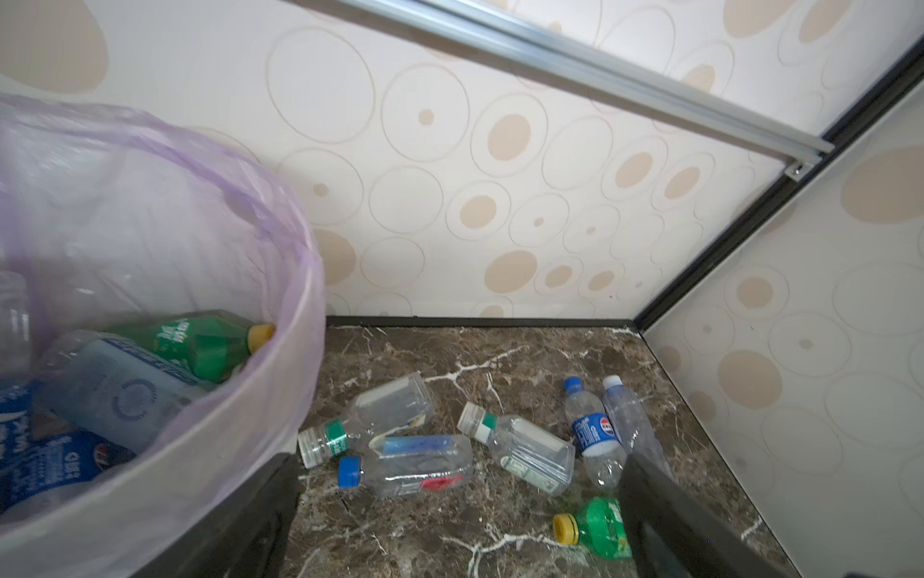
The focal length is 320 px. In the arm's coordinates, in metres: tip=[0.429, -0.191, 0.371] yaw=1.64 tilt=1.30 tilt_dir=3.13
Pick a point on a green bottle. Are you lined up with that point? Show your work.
Green bottle: pixel (595, 528)
Going straight down, the gripper lands: below the image
Gap right in the image ≈ 0.291 m
Gap up in the image ≈ 0.074 m
Image right, in the arm's axes = (cos(yaw), sin(yaw)) = (cos(1.64), sin(1.64)) = (-0.069, 0.998)
Image up, in the arm's axes = (-sin(yaw), cos(yaw)) = (-0.998, -0.069)
Move = gap right × image right + gap up × image up = 0.291 × (-0.069, 0.998) + 0.074 × (-0.998, -0.069) = (-0.094, 0.285) m
Target = tip + move = (0.429, -0.191) + (-0.094, 0.285) = (0.335, 0.094) m
Length of the move = √((-0.094)² + 0.285²) = 0.300 m
Lined up (within 0.02 m)? 0.300 ≥ 0.02, so no
